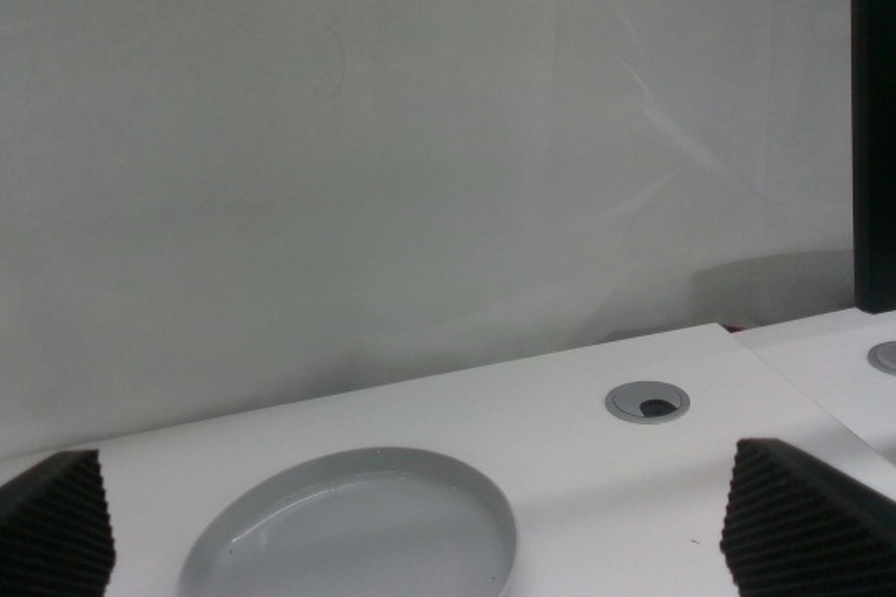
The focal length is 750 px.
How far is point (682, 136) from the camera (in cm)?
62.1
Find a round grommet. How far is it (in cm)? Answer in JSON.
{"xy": [651, 400], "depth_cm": 54.1}
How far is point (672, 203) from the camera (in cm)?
64.0
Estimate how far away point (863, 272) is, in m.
0.42
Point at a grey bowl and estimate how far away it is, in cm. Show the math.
Position in the image: (352, 523)
Endpoints: (213, 522), (515, 522)
Span in pixels = 515 − 213 = 302 px
Real span ≈ 18.1 cm
Distance = focal length × real span ÷ span in pixels = 750 × 18.1 ÷ 302 = 45.0 cm
